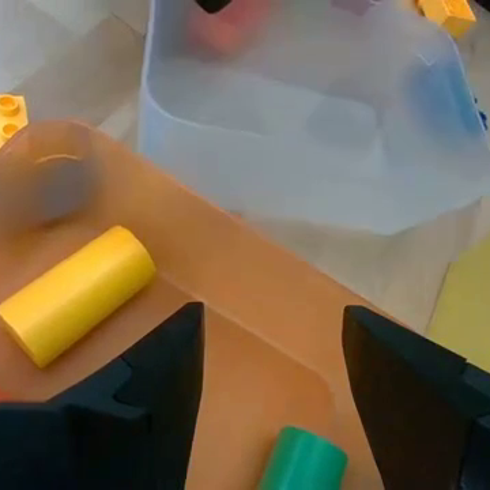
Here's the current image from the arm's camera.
Reading the objects left to right like words in a sentence, does the yellow cylinder at pixel (x=51, y=313) come before or after the green roll? Return JSON.
=> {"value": "before"}
If objects were handed over in order from the top of the image to the bottom, which of the green roll or the yellow cylinder at pixel (x=51, y=313) would be handed over last? Return JSON.
=> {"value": "the green roll"}
Asked which side of the yellow cylinder at pixel (x=51, y=313) the green roll is on, which answer would be a lie, right or left? Return JSON.
=> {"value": "left"}
Turn the image a quarter turn counterclockwise. Which of the yellow cylinder at pixel (x=51, y=313) or the green roll would then be further left? Return JSON.
=> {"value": "the yellow cylinder"}
